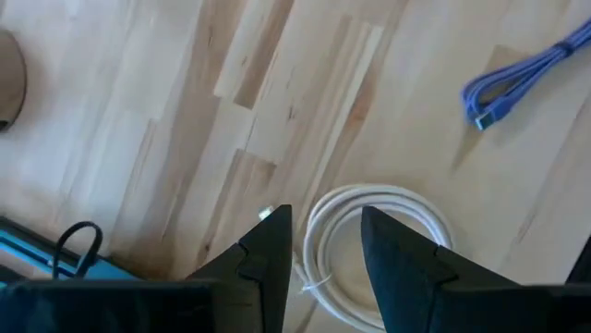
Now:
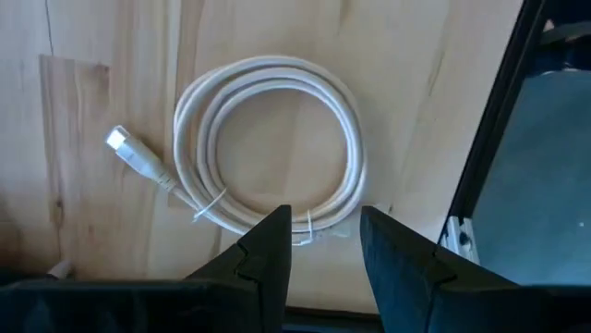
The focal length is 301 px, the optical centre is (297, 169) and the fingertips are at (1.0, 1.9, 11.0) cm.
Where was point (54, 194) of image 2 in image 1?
[207, 240]
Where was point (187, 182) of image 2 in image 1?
[307, 262]
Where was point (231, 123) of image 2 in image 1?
[350, 226]
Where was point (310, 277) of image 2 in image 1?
out of view
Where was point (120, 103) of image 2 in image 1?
[276, 190]
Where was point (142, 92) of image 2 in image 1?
[293, 188]
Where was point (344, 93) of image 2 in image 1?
[445, 224]
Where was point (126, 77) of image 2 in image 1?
[285, 175]
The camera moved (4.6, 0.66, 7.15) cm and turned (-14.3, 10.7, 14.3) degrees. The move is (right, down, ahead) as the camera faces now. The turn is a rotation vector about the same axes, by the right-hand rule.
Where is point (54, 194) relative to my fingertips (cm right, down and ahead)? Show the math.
Same point in image 1: (207, 240)
Lens distortion: small
With the camera's turn undone = (207, 240) rotated by (14.3, -10.7, -14.3) degrees = (159, 194)
Disparity in x = 159 - 54 = 105 px
Pixels from centre = 159 - 297 = -138 px
Depth = (focal length * move right - pixels from centre * move ahead) / disparity = (301 * 4.6 - (-138) * 7.15) / 105 = (1384.6 - (-986.7)) / 105 = 2371.3 / 105 = 22.6 cm
Right of the camera ~ -18.5 cm
Down from the camera ~ 2.0 cm
From the fingertips = (right, down, depth) - fingertips = (-18.5, 2.0, 22.6) - (1.0, 1.9, 11.0) = (-19.5, 0.1, 11.6) cm
Would the fingertips close on that exact spot? no
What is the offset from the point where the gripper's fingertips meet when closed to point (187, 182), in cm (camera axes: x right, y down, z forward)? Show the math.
Same point in image 1: (307, 262)
Lens distortion: small
With the camera's turn undone = (307, 262) rotated by (14.3, -10.7, -14.3) degrees = (264, 187)
Disparity in x = 264 - 187 = 77 px
Pixels from centre = 264 - 297 = -33 px
Depth = (focal length * move right - pixels from centre * move ahead) / disparity = (301 * 4.6 - (-33) * 7.15) / 77 = (1384.6 - (-235.95)) / 77 = 1620.55 / 77 = 21.0 cm
Right of the camera = (x - centre x) * depth / focal length = (187 - 297) * 21.0 / 301 = -7.7 cm
Down from the camera = (y - centre y) * depth / focal length = (182 - 169) * 21.0 / 301 = 0.9 cm
From the fingertips = (right, down, depth) - fingertips = (-7.7, 0.9, 21.0) - (1.0, 1.9, 11.0) = (-8.7, -1.0, 10.0) cm
Would the fingertips close on that exact spot? no
